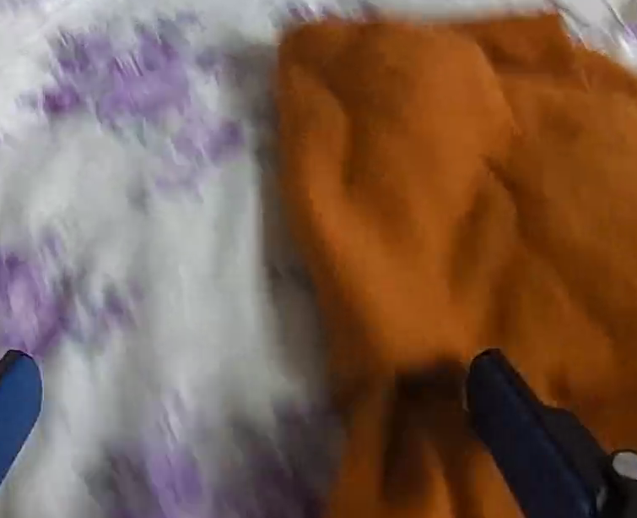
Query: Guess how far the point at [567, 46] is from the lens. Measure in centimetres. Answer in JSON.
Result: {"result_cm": 18.4}
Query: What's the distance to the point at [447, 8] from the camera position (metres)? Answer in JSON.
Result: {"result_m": 0.219}
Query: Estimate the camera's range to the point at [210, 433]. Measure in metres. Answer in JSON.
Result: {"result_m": 0.116}
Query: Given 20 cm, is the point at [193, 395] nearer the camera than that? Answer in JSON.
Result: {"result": true}
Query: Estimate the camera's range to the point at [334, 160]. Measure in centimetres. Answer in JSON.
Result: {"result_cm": 14.6}
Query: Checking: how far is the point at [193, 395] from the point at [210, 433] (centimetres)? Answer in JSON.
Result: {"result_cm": 1.1}
